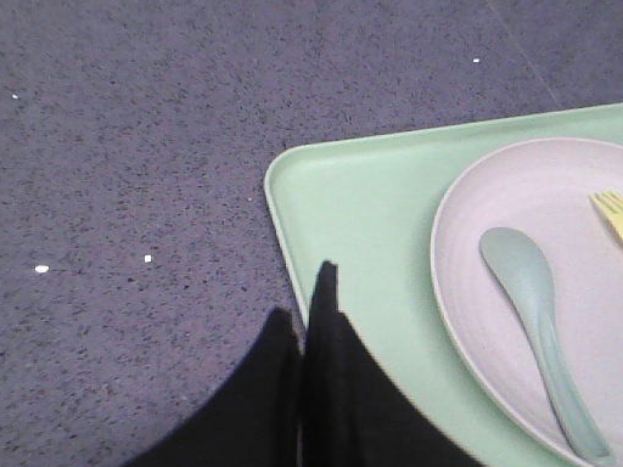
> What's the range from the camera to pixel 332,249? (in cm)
36.3
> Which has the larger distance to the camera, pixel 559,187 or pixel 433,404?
pixel 559,187
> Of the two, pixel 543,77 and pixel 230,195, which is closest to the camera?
pixel 230,195
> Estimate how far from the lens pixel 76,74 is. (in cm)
42.7
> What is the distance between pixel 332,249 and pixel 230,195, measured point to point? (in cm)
7.6
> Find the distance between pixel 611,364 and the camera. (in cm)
33.6
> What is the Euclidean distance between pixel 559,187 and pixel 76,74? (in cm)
34.6
